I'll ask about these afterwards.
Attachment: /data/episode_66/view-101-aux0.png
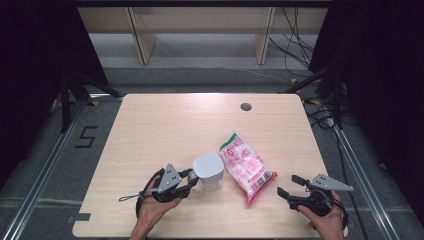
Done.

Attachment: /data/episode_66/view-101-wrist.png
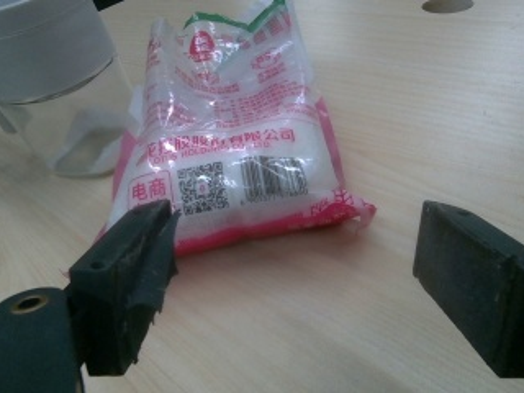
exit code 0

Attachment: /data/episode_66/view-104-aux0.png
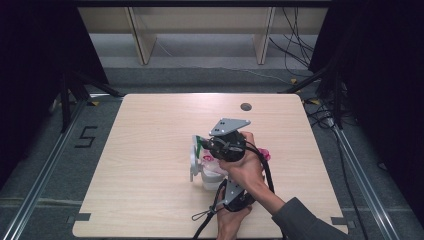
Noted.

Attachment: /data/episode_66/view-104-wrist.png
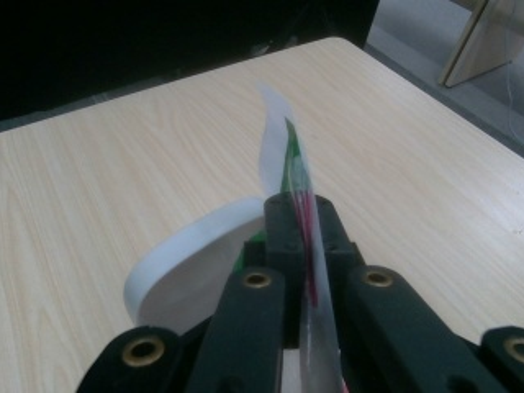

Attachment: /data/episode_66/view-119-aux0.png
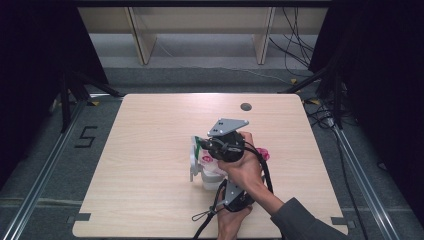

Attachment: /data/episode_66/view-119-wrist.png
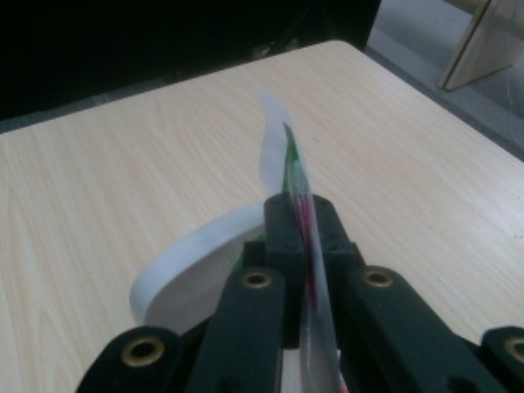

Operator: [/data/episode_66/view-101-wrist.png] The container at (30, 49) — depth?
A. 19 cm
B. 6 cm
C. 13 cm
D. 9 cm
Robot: A
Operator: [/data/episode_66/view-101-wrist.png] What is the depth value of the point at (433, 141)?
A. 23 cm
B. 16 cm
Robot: A
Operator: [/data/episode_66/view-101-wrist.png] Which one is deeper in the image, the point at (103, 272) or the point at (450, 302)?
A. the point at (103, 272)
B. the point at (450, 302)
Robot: B
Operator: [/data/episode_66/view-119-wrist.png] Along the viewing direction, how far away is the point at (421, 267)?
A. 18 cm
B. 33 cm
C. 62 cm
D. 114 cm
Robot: B
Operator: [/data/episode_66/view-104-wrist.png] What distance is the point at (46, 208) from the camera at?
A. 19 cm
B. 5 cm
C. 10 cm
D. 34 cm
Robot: D
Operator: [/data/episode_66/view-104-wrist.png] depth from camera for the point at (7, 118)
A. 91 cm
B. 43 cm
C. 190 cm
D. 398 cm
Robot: A
